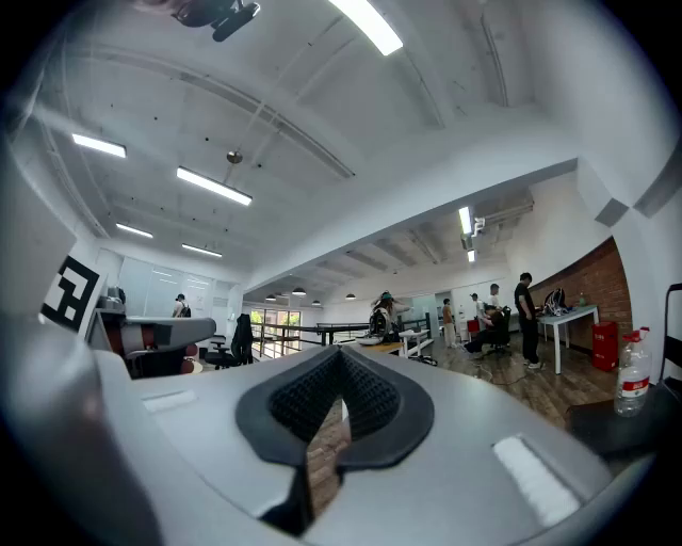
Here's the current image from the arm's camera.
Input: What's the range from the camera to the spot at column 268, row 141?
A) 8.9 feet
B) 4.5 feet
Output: A) 8.9 feet
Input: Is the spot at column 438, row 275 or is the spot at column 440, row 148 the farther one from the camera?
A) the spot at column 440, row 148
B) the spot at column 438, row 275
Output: B) the spot at column 438, row 275
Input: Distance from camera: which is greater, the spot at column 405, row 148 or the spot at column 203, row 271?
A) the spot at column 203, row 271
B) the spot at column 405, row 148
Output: A) the spot at column 203, row 271
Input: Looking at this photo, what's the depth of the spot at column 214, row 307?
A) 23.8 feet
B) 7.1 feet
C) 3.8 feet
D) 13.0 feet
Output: A) 23.8 feet
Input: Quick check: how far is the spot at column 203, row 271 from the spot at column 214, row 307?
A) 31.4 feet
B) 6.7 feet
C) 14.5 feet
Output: B) 6.7 feet
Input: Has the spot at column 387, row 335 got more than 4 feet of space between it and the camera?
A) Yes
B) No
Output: A) Yes
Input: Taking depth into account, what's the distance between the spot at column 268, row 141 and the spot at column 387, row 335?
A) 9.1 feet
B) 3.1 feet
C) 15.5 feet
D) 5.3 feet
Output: C) 15.5 feet
